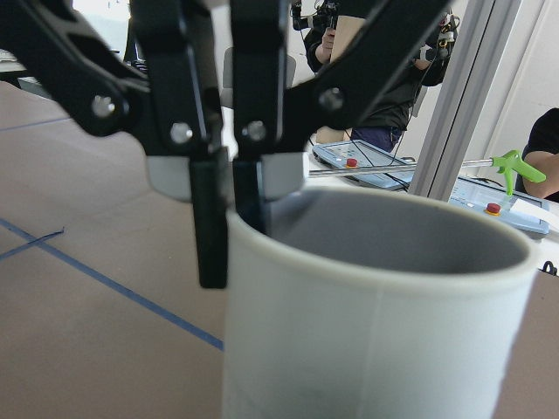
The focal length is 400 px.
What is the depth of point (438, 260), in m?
0.146
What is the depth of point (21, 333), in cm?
37.5
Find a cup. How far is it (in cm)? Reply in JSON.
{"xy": [376, 305], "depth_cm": 9.1}
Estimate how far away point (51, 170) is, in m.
0.686
